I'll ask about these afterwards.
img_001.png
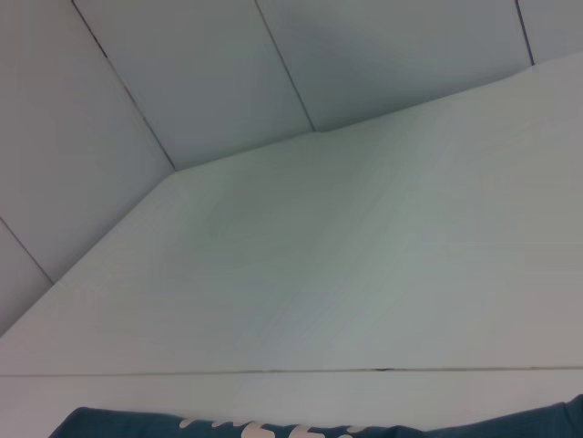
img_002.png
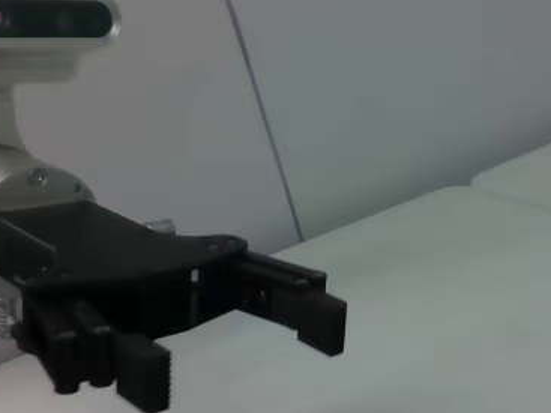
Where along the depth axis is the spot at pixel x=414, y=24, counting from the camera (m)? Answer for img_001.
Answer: 0.845 metres.
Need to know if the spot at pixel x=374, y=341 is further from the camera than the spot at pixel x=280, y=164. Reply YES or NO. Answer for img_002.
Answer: NO.
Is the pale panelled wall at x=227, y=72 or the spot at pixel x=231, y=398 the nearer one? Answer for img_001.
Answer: The spot at pixel x=231, y=398.
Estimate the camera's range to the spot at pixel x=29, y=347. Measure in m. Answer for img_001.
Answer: 0.812 metres.
